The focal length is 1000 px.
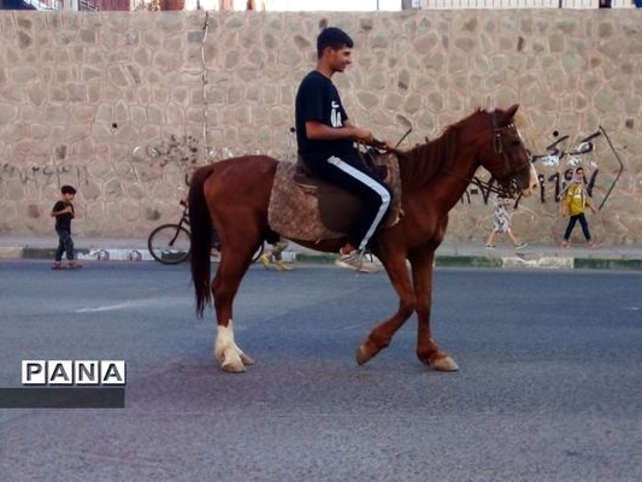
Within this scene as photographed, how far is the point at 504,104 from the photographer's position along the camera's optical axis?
20.5 meters

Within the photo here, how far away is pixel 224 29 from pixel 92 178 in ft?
13.8

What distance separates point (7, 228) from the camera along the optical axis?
21.4 metres

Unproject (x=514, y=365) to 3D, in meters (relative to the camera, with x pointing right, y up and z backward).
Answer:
(1.44, -0.92, -7.42)

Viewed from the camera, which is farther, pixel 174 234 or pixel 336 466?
pixel 174 234

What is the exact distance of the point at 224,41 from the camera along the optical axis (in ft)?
68.7

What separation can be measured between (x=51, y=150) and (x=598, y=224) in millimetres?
11501

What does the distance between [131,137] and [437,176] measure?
14.9 meters

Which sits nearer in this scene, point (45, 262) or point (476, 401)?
point (476, 401)

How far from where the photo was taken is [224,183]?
7423 millimetres

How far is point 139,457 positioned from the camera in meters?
5.14

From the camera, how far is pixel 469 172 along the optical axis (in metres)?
7.24

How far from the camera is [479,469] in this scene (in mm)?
4925

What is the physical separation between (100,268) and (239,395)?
1011 centimetres

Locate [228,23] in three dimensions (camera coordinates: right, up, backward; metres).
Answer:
(-1.94, 4.54, -20.91)

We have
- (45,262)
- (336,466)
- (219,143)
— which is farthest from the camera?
(219,143)

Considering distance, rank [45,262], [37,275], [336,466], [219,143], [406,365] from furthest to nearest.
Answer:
[219,143]
[45,262]
[37,275]
[406,365]
[336,466]

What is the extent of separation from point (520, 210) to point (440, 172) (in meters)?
13.8

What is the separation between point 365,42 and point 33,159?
7.46 m

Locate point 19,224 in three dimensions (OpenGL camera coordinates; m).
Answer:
(-6.42, 0.35, -21.33)

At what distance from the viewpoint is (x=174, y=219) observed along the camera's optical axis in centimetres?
2108

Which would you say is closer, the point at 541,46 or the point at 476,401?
the point at 476,401

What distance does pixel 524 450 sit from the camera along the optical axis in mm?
5239
